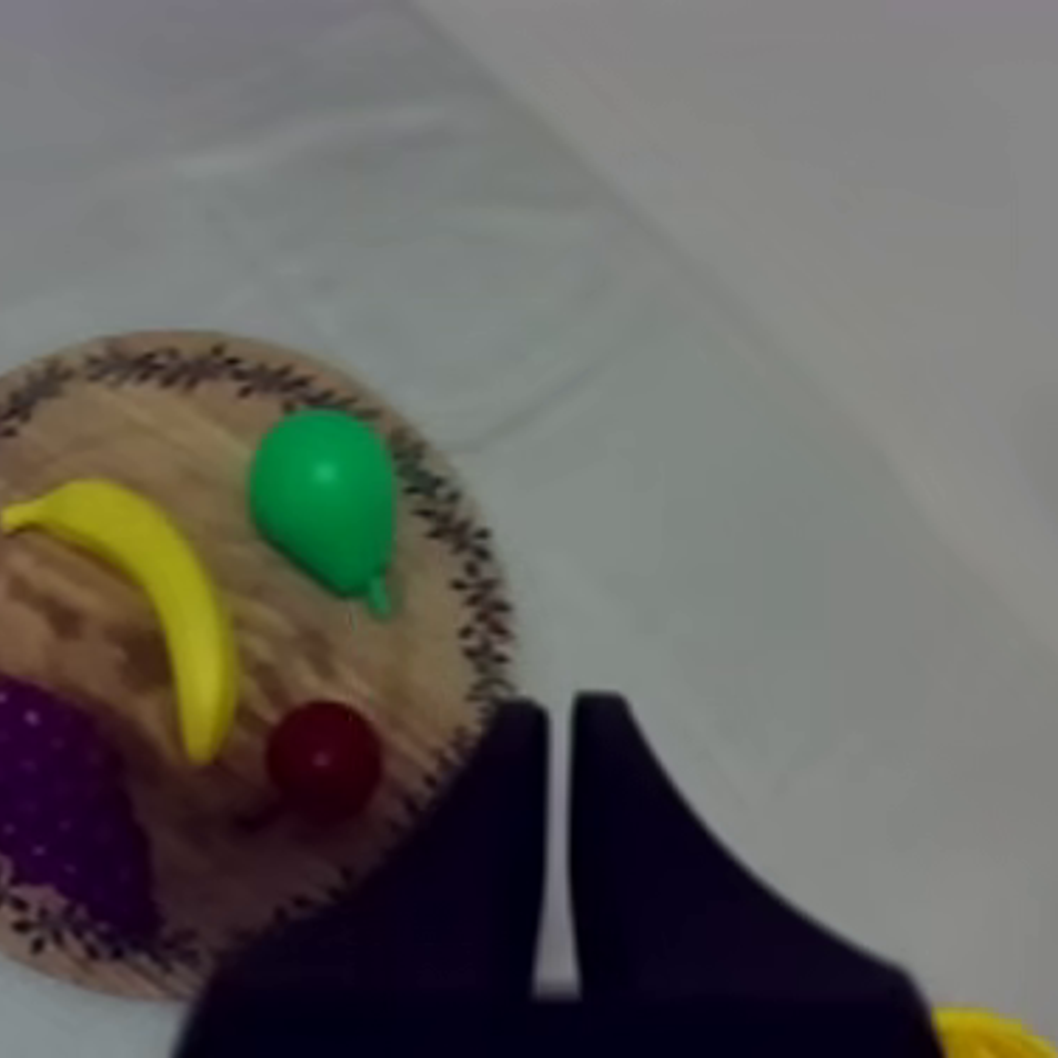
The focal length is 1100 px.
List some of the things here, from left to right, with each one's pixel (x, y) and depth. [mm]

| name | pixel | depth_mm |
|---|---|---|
| yellow plastic object | [128, 530] | 424 |
| green toy pear | [322, 488] | 432 |
| red toy ball | [324, 758] | 404 |

